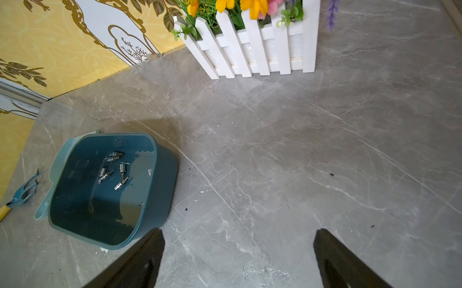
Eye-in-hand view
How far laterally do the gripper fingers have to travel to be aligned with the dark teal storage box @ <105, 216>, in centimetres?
Left by 27.3 centimetres.
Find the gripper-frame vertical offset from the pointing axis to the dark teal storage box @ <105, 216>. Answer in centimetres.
Down by 18.6 centimetres.
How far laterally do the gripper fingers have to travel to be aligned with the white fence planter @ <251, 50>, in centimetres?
Right by 2.2 centimetres.
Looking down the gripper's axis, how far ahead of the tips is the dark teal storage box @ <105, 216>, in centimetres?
17.3 centimetres.
